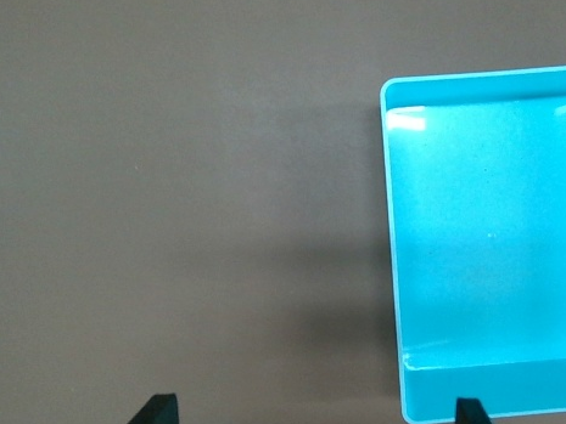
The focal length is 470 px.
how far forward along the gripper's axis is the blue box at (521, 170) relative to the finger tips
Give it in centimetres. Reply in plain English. Along the gripper's pointing direction, the blue box at (521, 170) lies ahead of the fingertips by 36.3 centimetres.
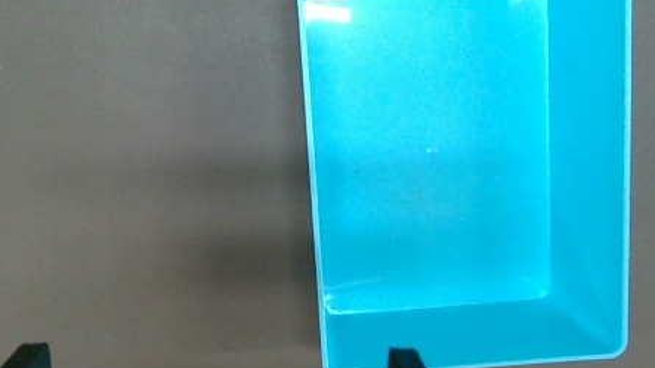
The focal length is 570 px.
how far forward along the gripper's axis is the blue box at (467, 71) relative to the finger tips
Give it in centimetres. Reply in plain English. Along the gripper's pointing direction, the blue box at (467, 71) lies ahead of the fingertips by 36.3 centimetres.
